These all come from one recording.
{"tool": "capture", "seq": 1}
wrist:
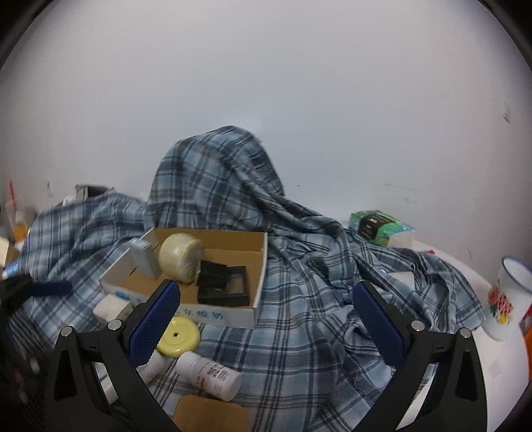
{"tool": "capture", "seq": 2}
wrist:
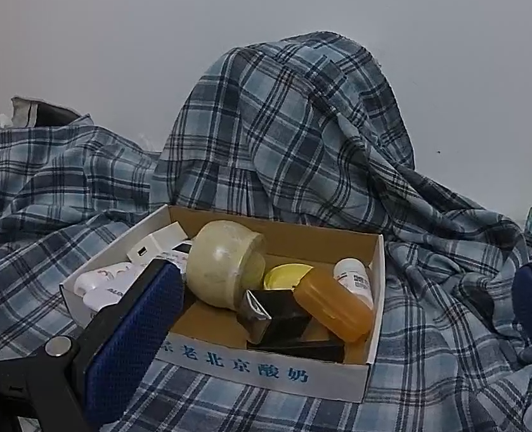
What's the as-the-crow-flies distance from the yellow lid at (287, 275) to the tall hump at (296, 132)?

13.7 cm

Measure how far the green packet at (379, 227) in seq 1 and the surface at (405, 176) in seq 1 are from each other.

22.7 cm

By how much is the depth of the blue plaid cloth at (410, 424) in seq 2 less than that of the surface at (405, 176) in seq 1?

24.7 cm

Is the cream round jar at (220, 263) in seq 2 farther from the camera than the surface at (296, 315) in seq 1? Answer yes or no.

yes

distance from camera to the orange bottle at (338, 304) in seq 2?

27.5 cm

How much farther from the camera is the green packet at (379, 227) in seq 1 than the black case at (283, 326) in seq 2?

10.6 cm

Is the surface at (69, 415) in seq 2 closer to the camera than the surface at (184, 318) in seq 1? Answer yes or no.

yes

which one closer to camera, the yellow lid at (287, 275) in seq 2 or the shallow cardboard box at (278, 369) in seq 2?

the shallow cardboard box

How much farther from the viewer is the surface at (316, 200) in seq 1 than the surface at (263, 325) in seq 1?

28.5 cm

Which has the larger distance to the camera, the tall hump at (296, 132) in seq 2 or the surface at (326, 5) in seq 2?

the surface at (326, 5) in seq 2

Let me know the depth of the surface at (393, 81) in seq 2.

46.7 cm

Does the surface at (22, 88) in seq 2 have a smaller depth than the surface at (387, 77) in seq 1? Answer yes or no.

no

